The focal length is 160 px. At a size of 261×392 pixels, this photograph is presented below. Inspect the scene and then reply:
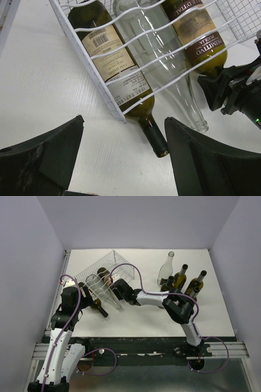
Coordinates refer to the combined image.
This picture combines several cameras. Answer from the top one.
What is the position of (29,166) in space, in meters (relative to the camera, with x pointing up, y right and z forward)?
(-0.030, -0.045, 0.070)

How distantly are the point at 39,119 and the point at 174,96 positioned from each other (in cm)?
26.3

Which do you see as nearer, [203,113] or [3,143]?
[3,143]

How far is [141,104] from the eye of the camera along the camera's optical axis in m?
0.26

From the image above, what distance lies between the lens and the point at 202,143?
0.08 meters

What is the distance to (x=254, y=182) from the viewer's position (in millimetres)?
48

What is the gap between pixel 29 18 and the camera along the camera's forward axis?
1.025 feet

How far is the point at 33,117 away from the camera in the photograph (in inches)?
11.72

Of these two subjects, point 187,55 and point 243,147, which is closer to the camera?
point 187,55

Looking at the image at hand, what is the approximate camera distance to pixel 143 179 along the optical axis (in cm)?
32.5

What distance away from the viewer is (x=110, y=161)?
31.6cm

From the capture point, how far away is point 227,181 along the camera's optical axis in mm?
58

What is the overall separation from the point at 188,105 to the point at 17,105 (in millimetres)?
325

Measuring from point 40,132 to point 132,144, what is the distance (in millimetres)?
178

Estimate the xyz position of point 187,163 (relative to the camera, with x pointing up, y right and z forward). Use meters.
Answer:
(-0.037, 0.033, 0.093)

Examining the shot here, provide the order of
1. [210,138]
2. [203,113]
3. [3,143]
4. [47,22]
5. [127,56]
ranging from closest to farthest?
[210,138]
[127,56]
[3,143]
[47,22]
[203,113]

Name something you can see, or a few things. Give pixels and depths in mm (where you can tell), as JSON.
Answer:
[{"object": "dark labelled bottle", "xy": [117, 62], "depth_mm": 251}, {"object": "clear bottle", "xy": [163, 61]}]

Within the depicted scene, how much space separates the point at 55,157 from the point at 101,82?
100 millimetres
